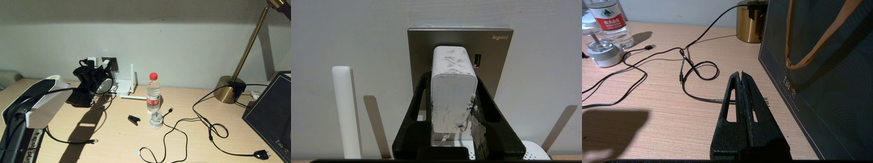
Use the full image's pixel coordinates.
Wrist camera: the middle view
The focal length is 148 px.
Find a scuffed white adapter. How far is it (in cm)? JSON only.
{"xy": [453, 90], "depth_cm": 10.1}
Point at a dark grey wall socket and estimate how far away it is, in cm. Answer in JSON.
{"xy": [495, 52], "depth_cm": 13.5}
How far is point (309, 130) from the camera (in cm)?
19.6
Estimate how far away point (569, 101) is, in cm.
17.8
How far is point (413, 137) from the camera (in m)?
0.07
